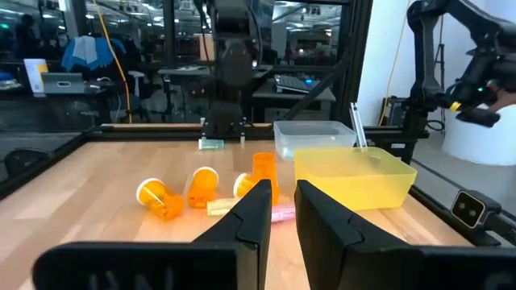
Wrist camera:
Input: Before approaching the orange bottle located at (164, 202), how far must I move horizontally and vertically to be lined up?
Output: 15.6cm left, 15.7cm down
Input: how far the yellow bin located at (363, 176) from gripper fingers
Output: 33.3cm
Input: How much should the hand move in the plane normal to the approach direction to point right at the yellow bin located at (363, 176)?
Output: 14.9cm right, 12.6cm down
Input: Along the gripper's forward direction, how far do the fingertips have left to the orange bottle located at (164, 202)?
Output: 24.4cm
